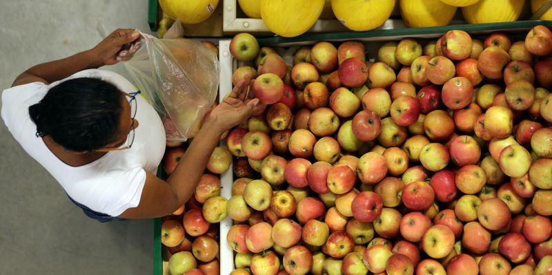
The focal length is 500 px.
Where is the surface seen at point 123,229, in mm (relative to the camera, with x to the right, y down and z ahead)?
(-839, 508, 2762)

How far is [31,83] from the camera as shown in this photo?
180cm

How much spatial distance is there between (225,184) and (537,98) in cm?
134

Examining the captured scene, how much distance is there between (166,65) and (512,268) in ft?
5.28

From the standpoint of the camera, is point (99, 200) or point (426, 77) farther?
point (426, 77)

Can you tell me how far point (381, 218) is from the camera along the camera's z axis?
2.01 meters

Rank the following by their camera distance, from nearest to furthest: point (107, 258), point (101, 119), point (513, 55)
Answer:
point (101, 119) → point (513, 55) → point (107, 258)

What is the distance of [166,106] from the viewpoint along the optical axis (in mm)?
2199

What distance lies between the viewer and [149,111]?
6.30ft

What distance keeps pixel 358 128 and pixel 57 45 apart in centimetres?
188

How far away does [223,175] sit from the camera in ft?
7.54

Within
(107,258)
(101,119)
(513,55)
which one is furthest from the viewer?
(107,258)

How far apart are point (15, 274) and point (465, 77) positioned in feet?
8.32

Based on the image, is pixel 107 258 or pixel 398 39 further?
pixel 107 258

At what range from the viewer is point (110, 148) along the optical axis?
1487mm

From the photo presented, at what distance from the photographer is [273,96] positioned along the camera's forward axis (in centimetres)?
208

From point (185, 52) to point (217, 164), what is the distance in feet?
1.71

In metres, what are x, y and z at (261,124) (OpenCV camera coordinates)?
(-0.07, -0.06, 2.22)

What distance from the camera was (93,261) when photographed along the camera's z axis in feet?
9.04

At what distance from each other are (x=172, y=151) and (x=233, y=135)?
11.8 inches

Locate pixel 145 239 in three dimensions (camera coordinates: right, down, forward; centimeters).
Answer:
(-72, 56, 276)

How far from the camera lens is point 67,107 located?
54.5 inches
